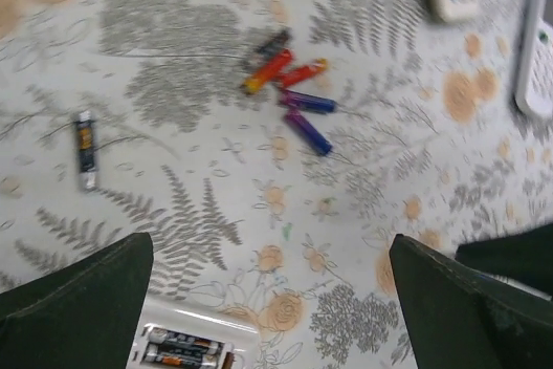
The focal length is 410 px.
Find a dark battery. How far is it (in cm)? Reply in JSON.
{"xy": [161, 337], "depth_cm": 23.1}
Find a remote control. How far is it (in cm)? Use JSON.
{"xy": [546, 18], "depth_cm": 40.9}
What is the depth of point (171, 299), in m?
0.25
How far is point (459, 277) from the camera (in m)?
0.10
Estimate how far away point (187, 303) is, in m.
0.26
